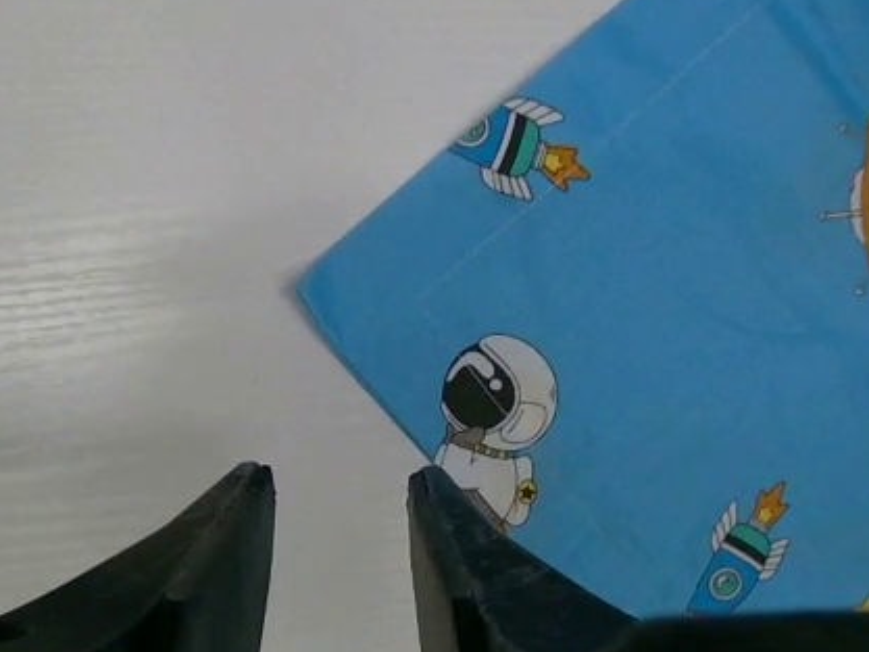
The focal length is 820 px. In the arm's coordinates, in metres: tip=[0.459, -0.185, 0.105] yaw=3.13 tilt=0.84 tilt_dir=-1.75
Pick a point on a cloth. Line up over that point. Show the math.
Cloth: pixel (692, 309)
Spot straight below the gripper: (296, 424)
Gap right in the picture: about 0.120 m
Gap up in the picture: about 0.031 m
Picture right, in the arm's axes = (cos(yaw), sin(yaw)) = (cos(3.13), sin(3.13)) = (-1.000, 0.012)
Picture up, in the arm's axes = (-sin(yaw), cos(yaw)) = (-0.012, -1.000)
Move = gap right * picture right + gap up * picture up = 0.120 * (-1.000, 0.012) + 0.031 * (-0.012, -1.000) = (-0.120, -0.030) m
Target = tip + move = (0.459, -0.185) + (-0.120, -0.030) = (0.339, -0.215) m
Distance to move = sqrt((-0.120)^2 + (-0.030)^2) = 0.124 m
Lined up before moving (within 0.02 m)? 0.124 >= 0.02, so no
